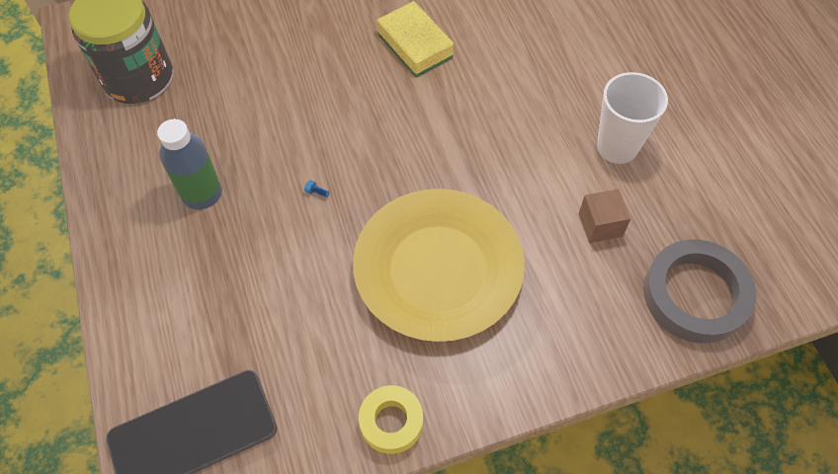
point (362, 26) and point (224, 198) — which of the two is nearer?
point (224, 198)

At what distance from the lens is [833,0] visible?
1.037 metres

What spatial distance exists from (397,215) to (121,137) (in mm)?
358

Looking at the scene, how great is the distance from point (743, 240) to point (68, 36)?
879 mm

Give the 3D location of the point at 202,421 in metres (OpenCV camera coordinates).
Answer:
(-0.212, 0.180, 0.758)

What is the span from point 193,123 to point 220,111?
0.121 feet

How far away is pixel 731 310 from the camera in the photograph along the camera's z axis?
0.793 m

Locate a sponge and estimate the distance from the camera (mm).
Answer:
(415, 39), 971 mm

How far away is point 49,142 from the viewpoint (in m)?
1.782

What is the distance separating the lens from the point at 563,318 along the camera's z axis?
81.6 centimetres

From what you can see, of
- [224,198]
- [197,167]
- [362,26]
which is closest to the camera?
[197,167]

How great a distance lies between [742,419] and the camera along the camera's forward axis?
4.768 ft

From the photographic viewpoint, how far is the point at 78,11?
877mm

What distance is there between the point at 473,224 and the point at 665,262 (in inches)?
8.21

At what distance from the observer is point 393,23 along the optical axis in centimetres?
98.5

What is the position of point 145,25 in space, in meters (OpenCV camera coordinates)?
(-0.314, -0.244, 0.889)

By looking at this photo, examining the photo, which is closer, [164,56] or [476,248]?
[476,248]

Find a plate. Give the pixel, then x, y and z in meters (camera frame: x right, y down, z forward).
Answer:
(438, 265), at (0.021, 0.031, 0.844)

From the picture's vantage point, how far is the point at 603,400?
0.773 metres
